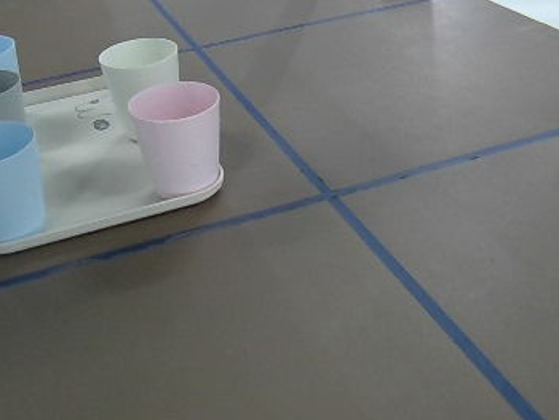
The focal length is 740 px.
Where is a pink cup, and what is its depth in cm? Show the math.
Position in the image: (194, 155)
Edge pixels: (168, 84), (195, 191)
Apparent size = √((195 − 168)² + (191 − 84)²) = 110 px
Actual size ≈ 9.7 cm
Distance = focal length × actual size ÷ apparent size = 740 × 9.7 ÷ 110 = 65.3 cm
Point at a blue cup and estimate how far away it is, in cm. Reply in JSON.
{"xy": [8, 187], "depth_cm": 55.9}
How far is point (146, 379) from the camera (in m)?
0.461
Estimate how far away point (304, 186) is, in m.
0.638
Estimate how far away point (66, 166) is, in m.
0.707
